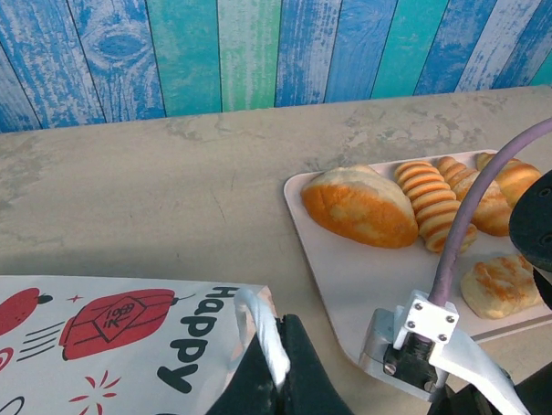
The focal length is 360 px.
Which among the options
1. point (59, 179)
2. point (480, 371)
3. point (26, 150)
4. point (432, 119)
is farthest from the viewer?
point (432, 119)

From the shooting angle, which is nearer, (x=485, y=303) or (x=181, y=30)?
(x=485, y=303)

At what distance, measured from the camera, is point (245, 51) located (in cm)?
55.8

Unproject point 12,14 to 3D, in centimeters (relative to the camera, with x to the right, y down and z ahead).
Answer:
(-33.1, -24.2, 44.7)

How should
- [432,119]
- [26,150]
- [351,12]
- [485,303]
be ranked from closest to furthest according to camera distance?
[485,303], [26,150], [351,12], [432,119]

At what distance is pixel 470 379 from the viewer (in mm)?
156

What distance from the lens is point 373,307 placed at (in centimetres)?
38.6

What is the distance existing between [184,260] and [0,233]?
223mm

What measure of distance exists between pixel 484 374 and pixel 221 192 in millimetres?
380

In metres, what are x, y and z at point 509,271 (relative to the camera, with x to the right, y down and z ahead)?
(0.251, 0.068, 0.377)

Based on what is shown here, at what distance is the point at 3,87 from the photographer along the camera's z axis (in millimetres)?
504

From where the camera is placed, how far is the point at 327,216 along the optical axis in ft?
1.438

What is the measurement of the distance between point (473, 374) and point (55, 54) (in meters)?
0.591

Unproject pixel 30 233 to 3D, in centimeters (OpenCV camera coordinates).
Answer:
(-29.2, 3.1, 42.1)

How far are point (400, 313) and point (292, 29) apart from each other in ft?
1.627

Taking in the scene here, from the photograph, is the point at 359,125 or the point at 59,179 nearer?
the point at 59,179

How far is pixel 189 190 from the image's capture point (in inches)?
18.99

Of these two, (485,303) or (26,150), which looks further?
(26,150)

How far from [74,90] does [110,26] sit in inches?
4.53

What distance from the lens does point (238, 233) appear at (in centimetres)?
44.2

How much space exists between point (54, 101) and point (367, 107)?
20.21 inches

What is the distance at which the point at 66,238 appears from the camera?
42.0 centimetres

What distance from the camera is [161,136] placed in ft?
1.808
